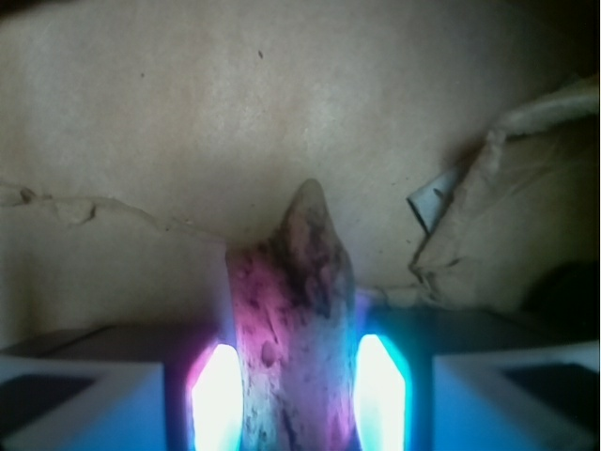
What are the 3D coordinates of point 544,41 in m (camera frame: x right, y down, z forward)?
(0.050, -0.036, 0.052)

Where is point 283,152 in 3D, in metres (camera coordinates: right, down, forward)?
(0.000, -0.013, 0.053)

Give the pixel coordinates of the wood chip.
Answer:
(292,311)

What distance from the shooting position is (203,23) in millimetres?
48

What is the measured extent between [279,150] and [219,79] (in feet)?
0.050

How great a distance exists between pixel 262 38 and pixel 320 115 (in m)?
0.016

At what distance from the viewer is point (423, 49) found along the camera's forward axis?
51 millimetres

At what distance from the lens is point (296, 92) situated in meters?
0.052

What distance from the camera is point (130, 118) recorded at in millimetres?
50

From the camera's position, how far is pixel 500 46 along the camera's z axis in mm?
52

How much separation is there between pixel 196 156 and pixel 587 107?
7.2 centimetres

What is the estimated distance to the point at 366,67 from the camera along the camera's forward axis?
5.1 centimetres

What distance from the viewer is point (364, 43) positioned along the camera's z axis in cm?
5.1

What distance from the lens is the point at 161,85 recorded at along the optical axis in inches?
1.94
